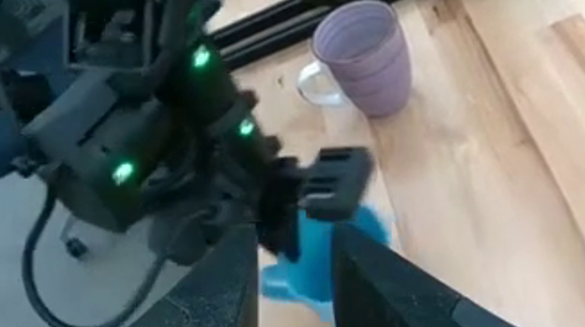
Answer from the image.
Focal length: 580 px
Is the light purple mug located at (358, 38) thinner than 50 mm across? Return a boolean.
false
Image-space vertical direction of the handle located at (326, 99) relative to the light purple mug located at (358, 38): up or down?
down
